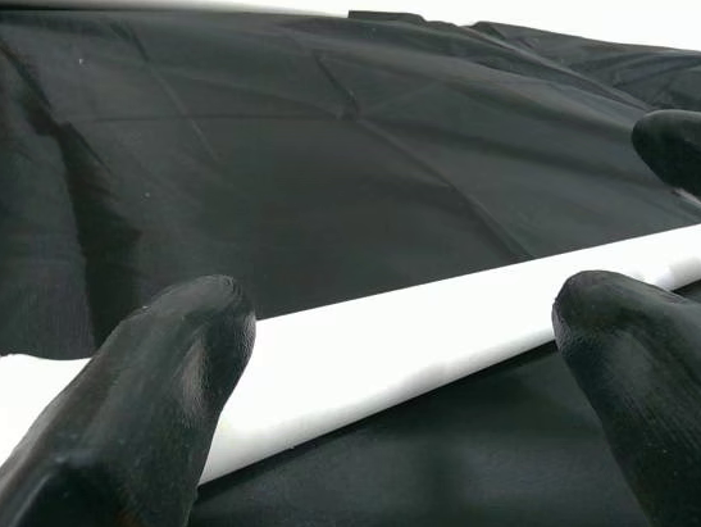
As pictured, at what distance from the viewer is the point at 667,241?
9.13 inches

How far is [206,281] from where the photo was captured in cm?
9.0

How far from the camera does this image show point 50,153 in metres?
0.26

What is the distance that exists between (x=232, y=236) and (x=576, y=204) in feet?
0.64

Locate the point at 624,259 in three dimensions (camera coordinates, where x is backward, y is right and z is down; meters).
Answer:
(-0.211, 0.113, -0.001)

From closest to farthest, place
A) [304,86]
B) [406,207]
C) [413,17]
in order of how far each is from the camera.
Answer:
[406,207] → [304,86] → [413,17]

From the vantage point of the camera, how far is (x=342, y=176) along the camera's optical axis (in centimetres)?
28.0

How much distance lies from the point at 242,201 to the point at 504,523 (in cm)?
17.3

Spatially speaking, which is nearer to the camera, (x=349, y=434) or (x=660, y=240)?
(x=349, y=434)

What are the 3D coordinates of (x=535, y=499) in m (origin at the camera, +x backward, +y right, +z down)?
(-0.136, 0.049, 0.063)

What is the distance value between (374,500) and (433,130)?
0.27 m

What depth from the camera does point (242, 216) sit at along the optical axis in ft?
0.77

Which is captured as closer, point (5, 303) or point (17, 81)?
point (5, 303)

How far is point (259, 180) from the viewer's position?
0.865 feet

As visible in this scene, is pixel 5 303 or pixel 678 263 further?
pixel 678 263

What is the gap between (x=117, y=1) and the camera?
51.2 centimetres

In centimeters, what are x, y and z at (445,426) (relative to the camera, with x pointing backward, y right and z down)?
(-15.4, 2.8, 4.9)

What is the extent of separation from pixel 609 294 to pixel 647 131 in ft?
0.30

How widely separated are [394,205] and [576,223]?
9.9 centimetres

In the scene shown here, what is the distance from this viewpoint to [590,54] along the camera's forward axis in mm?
623

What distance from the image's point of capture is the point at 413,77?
1.441 feet

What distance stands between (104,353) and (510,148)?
32.3cm

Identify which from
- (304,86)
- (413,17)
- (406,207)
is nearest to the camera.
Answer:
(406,207)
